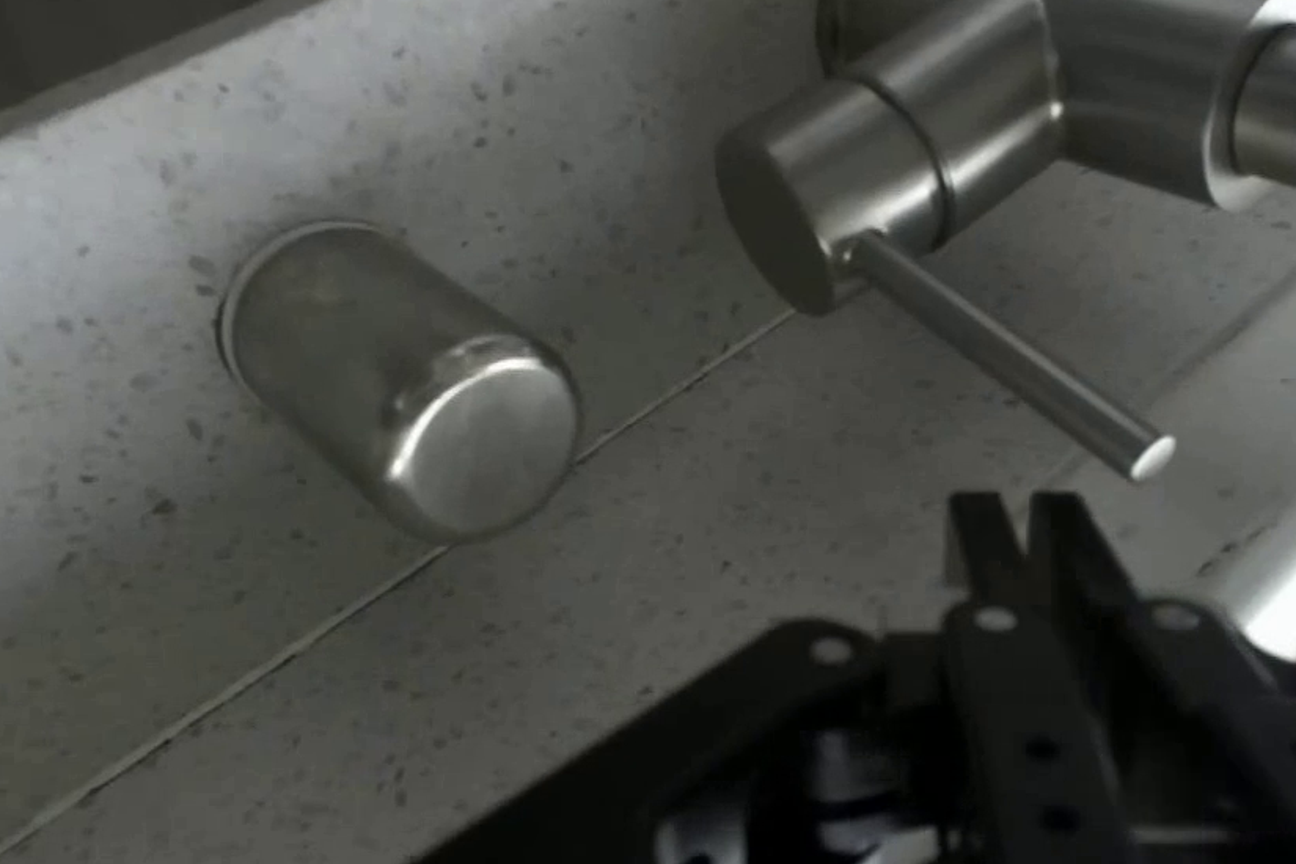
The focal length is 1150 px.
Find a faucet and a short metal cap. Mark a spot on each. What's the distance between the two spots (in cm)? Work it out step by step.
Faucet: at (1026, 51), depth ≈ 24.7 cm
Short metal cap: at (384, 360), depth ≈ 20.2 cm
Offset across the image ≈ 14.0 cm
Depth offset = 24.7 - 20.2 = 4.5 cm
Straight-line distance = √(offset across the image² + depth offset²) = √(14.0² + 4.5²) = 14.7 cm
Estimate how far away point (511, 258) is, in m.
0.267
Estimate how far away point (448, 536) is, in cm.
20.8
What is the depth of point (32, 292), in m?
0.207
